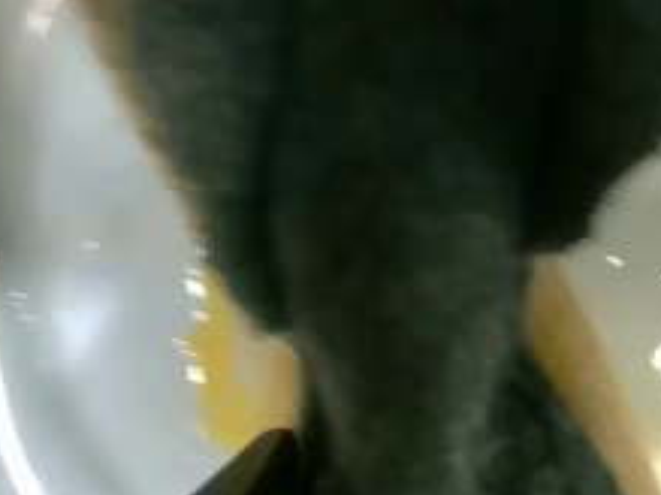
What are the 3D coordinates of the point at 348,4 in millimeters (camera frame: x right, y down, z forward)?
(2, -21, 84)

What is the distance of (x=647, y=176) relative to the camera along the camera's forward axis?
0.386 ft

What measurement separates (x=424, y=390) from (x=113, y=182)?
4.4cm

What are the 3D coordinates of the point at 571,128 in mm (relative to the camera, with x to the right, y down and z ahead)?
(22, -11, 89)

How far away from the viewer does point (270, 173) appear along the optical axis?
0.089m

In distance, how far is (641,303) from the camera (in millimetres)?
127

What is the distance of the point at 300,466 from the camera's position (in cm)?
9.5

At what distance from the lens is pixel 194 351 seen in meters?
0.122

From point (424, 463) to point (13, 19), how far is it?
58 millimetres

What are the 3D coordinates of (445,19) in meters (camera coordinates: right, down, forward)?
(0.010, -0.020, 0.084)

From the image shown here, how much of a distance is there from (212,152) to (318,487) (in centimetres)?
3.1

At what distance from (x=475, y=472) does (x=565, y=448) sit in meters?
0.011

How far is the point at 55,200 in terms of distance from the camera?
0.113 m

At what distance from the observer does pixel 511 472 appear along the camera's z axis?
95mm

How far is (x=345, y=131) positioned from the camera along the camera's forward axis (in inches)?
3.37

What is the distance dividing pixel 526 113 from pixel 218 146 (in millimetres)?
27

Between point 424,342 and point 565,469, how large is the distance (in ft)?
0.072

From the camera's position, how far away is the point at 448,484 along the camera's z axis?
0.090 m
